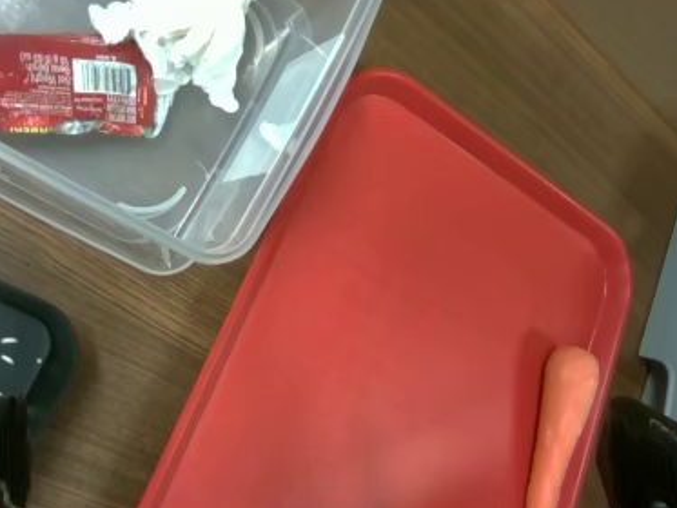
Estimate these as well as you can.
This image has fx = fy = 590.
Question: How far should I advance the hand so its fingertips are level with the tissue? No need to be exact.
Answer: 24 cm

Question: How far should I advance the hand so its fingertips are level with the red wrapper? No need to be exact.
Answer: 21 cm

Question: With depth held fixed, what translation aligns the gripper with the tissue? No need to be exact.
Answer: 7 cm left, 3 cm up

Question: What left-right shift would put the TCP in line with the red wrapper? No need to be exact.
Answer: 14 cm left

